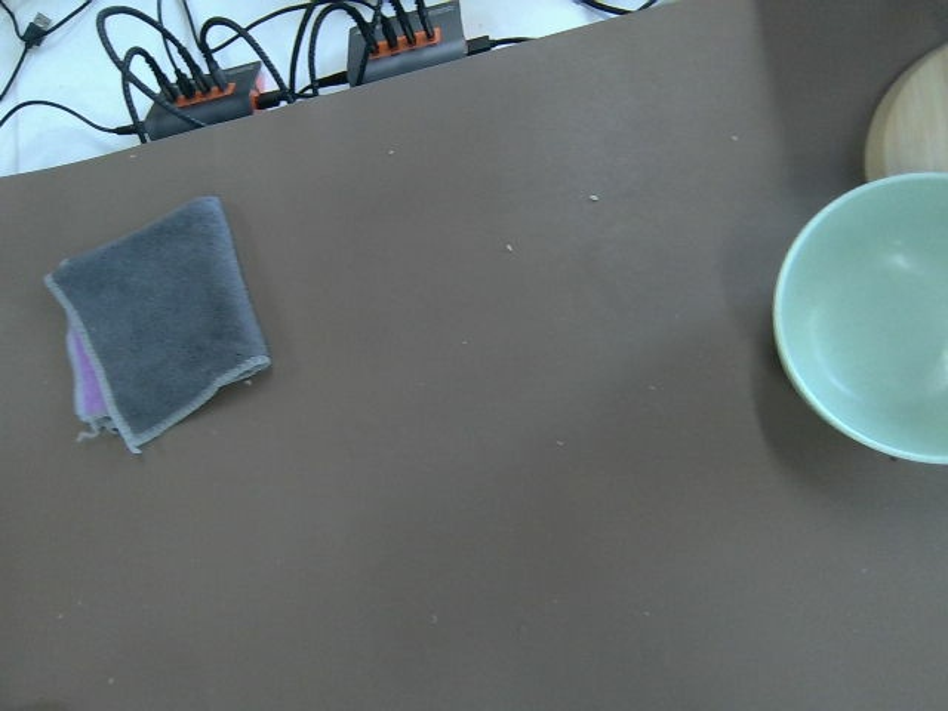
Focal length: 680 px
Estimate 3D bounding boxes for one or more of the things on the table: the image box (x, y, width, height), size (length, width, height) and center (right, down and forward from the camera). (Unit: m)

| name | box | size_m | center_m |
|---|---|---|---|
| gray cloth | [46, 197, 224, 256] | [0.126, 0.122, 0.015] | [-0.195, -0.023, 0.434] |

